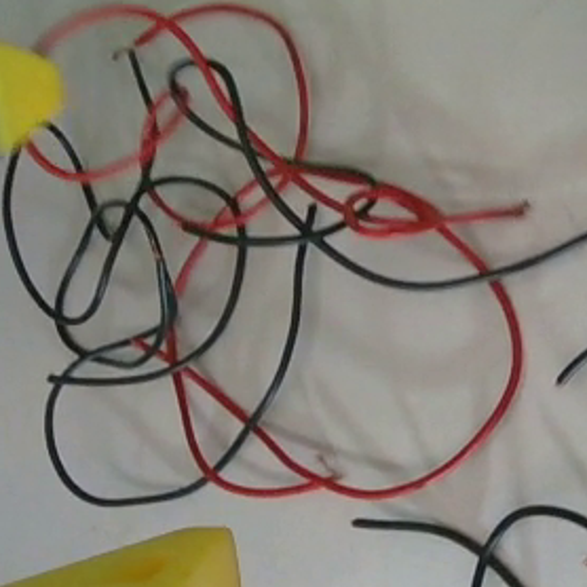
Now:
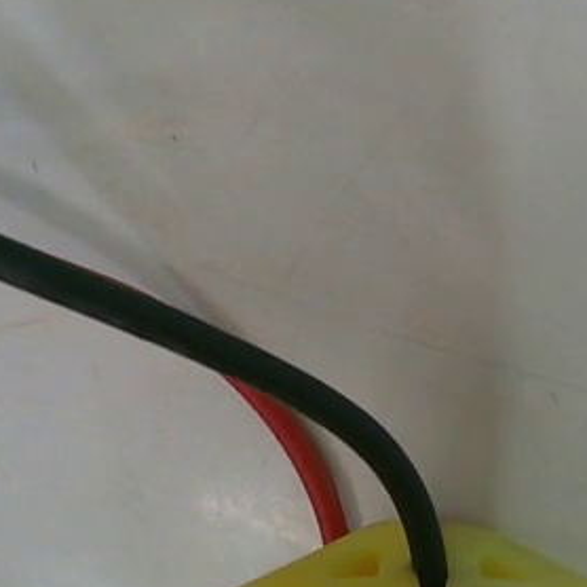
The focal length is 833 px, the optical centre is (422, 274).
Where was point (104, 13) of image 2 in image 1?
[376, 95]
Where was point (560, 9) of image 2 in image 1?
[514, 80]
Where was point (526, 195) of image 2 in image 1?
[506, 134]
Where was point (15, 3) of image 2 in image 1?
[346, 95]
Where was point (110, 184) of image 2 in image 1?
[375, 148]
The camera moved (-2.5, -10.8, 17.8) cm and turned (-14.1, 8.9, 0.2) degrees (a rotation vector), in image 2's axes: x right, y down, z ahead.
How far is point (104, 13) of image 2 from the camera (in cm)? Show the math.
In image 1: (376, 95)
Lens distortion: small
Without the rotation = (376, 95) rotated by (14.1, -8.9, -0.2) degrees = (232, -143)
Shift in y = -143 - 13 = -156 px
Pixels from centre = -143 - 274 = -417 px
Depth = (focal length × move down - pixels from centre × move ahead) / shift = (833 × (-10.8) - (-417) × 17.8) / (-156) = (-8996.4 - (-7422.6)) / (-156) = -1573.8 / (-156) = 10.1 cm
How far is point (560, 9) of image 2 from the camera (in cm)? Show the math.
In image 1: (514, 80)
Lens distortion: small
Without the rotation = (514, 80) rotated by (14.1, -8.9, -0.2) degrees = (385, -153)
Shift in x = 385 - 560 = -175 px
Pixels from centre = 385 - 422 = -37 px
Depth = (focal length × move right - pixels from centre × move ahead) / shift = (833 × (-2.5) - (-37) × 17.8) / (-175) = (-2082.5 - (-658.6)) / (-175) = -1423.9 / (-175) = 8.1 cm
